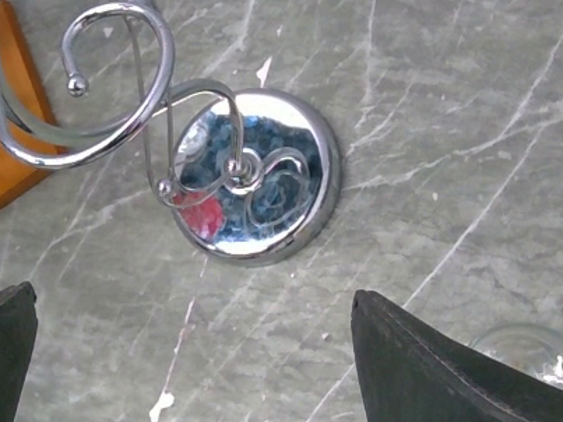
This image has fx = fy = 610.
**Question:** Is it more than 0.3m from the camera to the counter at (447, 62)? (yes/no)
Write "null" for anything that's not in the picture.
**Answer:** Yes

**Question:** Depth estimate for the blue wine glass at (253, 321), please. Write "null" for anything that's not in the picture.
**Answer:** null

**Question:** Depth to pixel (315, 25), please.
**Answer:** Around 0.517m

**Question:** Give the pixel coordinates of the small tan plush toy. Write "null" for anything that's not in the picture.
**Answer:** null

